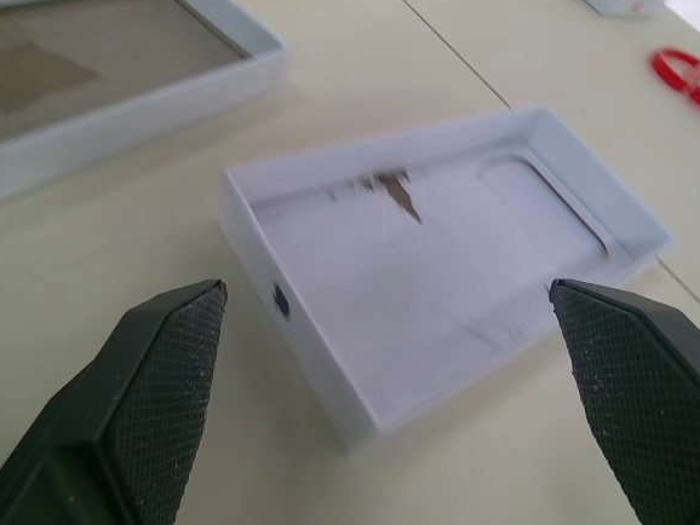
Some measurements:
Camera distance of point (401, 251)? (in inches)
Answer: 8.7 inches
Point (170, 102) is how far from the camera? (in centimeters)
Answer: 20.0 centimeters
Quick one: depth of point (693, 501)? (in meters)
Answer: 0.062 meters
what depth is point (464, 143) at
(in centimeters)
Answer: 26.3 centimeters
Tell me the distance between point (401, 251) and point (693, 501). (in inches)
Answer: 6.5 inches
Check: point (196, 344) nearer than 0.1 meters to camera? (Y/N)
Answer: Y
